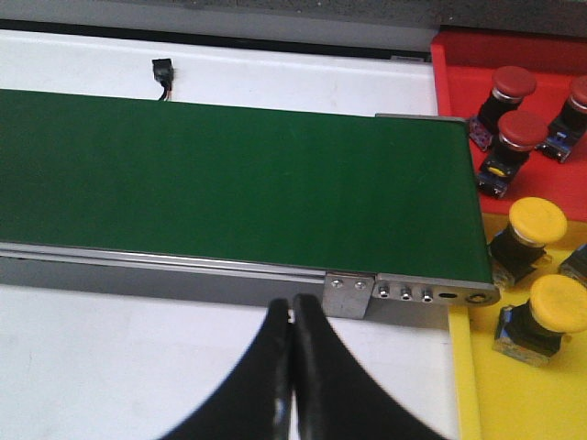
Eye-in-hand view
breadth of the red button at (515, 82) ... 1.4 inches
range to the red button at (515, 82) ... 15.7 inches
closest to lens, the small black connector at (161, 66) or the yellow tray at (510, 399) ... The yellow tray
